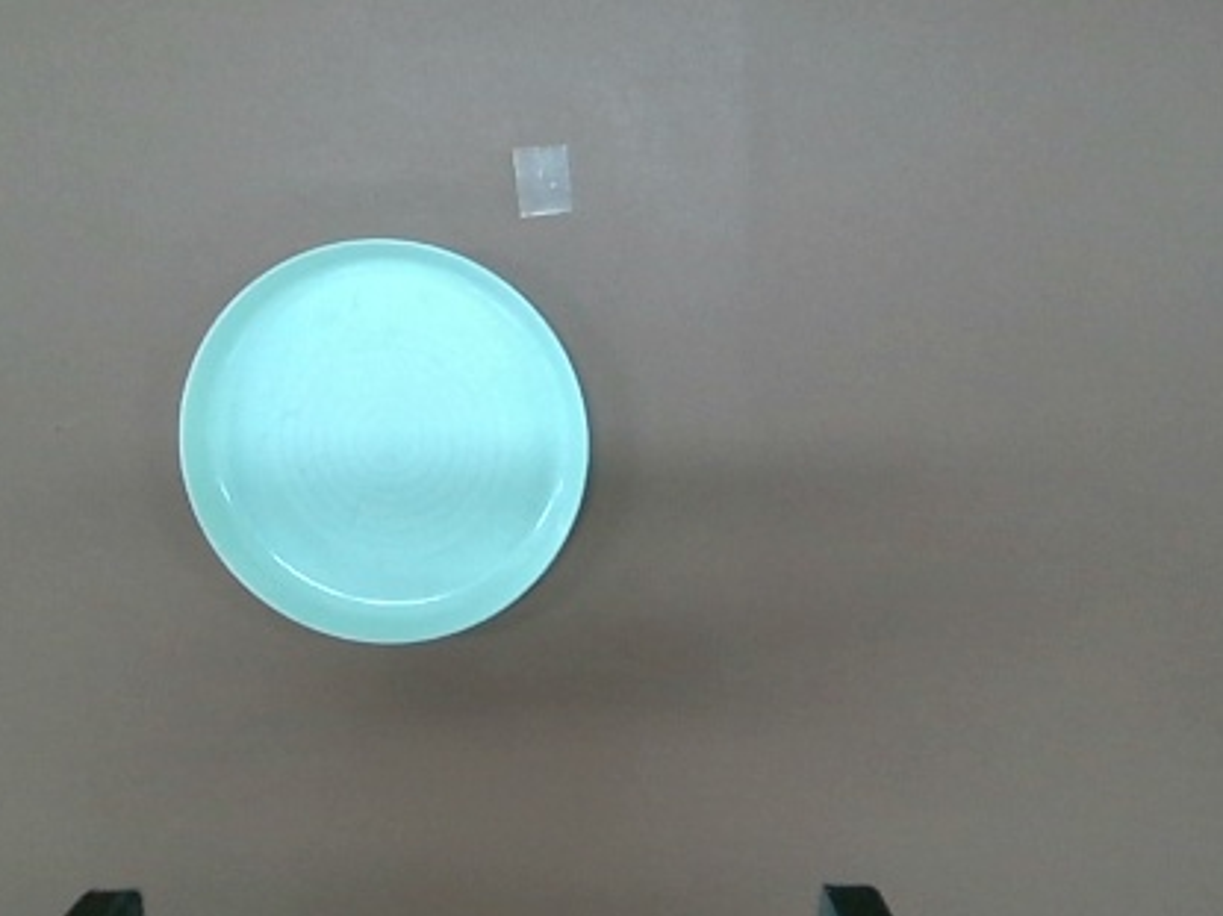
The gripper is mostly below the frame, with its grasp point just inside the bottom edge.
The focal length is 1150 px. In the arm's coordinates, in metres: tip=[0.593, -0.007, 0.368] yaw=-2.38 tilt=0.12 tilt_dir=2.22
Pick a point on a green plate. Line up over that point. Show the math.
Green plate: pixel (387, 440)
Going straight down, the gripper lands at: (542, 448)
Gap right in the picture ≈ -0.072 m
Gap up in the picture ≈ 0.005 m
Picture right, in the arm's axes = (cos(yaw), sin(yaw)) = (cos(-2.38), sin(-2.38)) = (-0.724, -0.690)
Picture up, in the arm's axes = (-sin(yaw), cos(yaw)) = (0.690, -0.724)
Move = gap right × picture right + gap up × picture up = -0.072 × (-0.724, -0.690) + 0.005 × (0.690, -0.724) = (0.056, 0.046) m
Target = tip + move = (0.593, -0.007) + (0.056, 0.046) = (0.649, 0.039) m
Length of the move = √(0.056² + 0.046²) = 0.072 m
Already lined up (within 0.02 m)? 0.072 ≥ 0.02, so no
